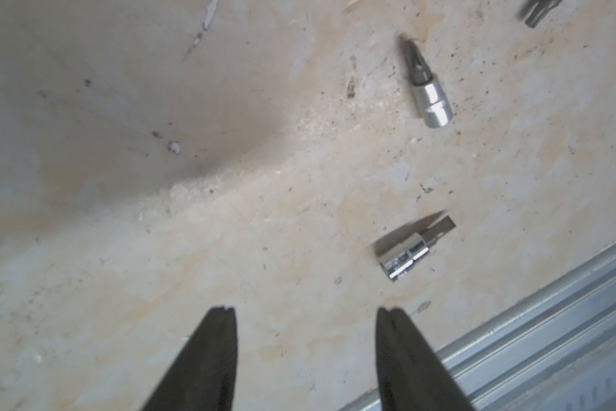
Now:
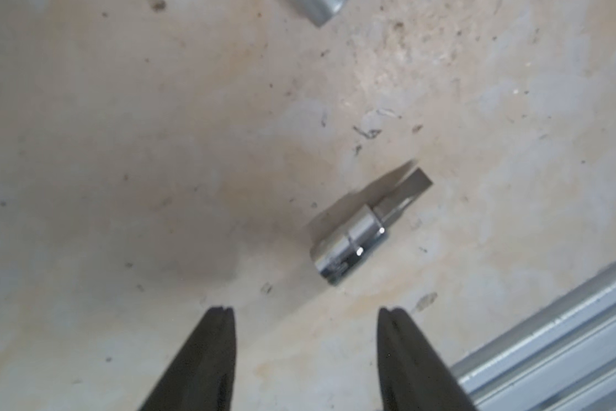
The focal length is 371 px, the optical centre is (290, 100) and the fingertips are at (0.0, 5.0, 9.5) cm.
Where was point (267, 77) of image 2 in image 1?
[388, 146]
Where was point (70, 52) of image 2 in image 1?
[295, 108]
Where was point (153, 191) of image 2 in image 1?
[301, 201]
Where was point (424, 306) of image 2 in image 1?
[421, 310]
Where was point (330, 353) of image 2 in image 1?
[358, 337]
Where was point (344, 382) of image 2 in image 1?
[357, 362]
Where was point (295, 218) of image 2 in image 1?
[371, 235]
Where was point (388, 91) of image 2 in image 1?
[443, 167]
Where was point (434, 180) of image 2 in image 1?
[450, 225]
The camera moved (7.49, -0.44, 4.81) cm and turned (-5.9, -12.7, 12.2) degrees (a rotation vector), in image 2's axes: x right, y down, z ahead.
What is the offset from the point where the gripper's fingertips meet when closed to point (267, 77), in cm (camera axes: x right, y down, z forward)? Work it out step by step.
Same point in image 1: (388, 146)
Lens distortion: small
With the camera's turn undone = (388, 146) rotated by (5.9, 12.7, -12.2) degrees = (486, 77)
Disparity in x = 486 - 267 = 219 px
Pixels from centre = 486 - 290 = 196 px
Depth = (focal length * move right - pixels from centre * move ahead) / disparity = (371 * 7.49 - 196 * 4.81) / 219 = (2778.79 - 942.76) / 219 = 1836.03 / 219 = 8.4 cm
Right of the camera = (x - centre x) * depth / focal length = (267 - 290) * 8.4 / 371 = -0.5 cm
Down from the camera = (y - centre y) * depth / focal length = (77 - 100) * 8.4 / 371 = -0.5 cm
Offset = (right, down, depth) - fingertips = (-0.5, -0.5, 8.4) - (0.0, 5.0, 9.5) = (-0.5, -5.5, -1.1) cm
Between the fingers? no
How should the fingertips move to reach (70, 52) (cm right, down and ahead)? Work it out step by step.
Same point in image 1: (295, 108)
Lens distortion: small
With the camera's turn undone = (295, 108) rotated by (5.9, 12.7, -12.2) degrees = (376, 59)
Disparity in x = 376 - 70 = 306 px
Pixels from centre = 376 - 290 = 86 px
Depth = (focal length * move right - pixels from centre * move ahead) / disparity = (371 * 7.49 - 86 * 4.81) / 306 = (2778.79 - 413.66) / 306 = 2365.13 / 306 = 7.7 cm
Right of the camera = (x - centre x) * depth / focal length = (70 - 290) * 7.7 / 371 = -4.6 cm
Down from the camera = (y - centre y) * depth / focal length = (52 - 100) * 7.7 / 371 = -1.0 cm
Offset = (right, down, depth) - fingertips = (-4.6, -1.0, 7.7) - (0.0, 5.0, 9.5) = (-4.6, -6.0, -1.8) cm
Between the fingers? no
